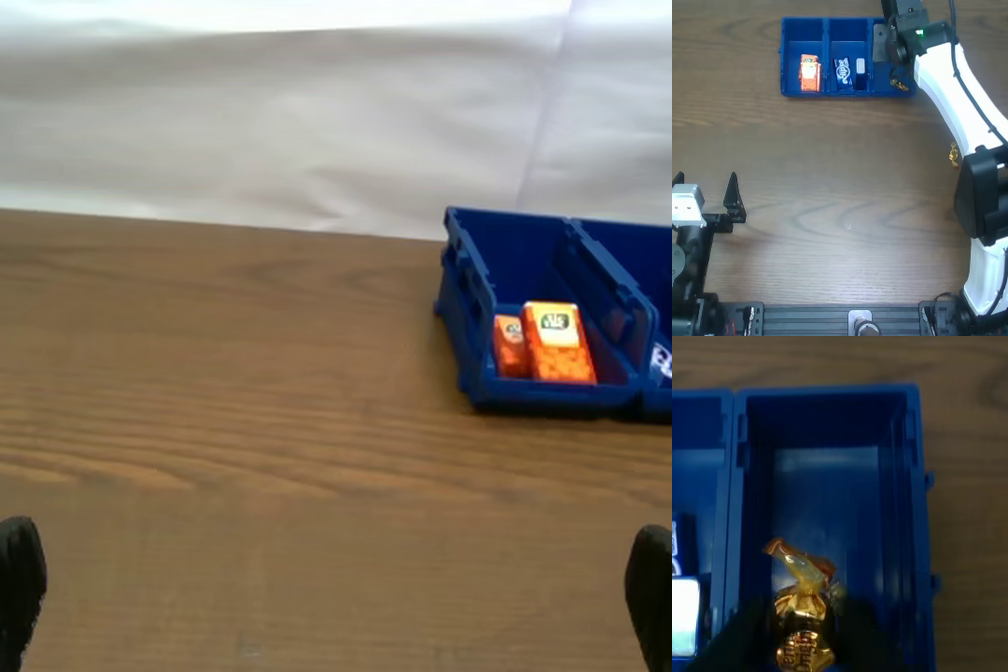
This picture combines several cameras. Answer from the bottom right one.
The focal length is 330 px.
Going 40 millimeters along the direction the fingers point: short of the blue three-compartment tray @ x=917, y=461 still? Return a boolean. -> true
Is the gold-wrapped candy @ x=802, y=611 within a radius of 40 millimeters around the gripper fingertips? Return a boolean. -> true
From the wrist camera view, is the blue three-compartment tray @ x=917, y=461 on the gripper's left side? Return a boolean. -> false
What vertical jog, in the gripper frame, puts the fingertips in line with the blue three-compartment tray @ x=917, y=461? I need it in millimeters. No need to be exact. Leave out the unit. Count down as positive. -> -8
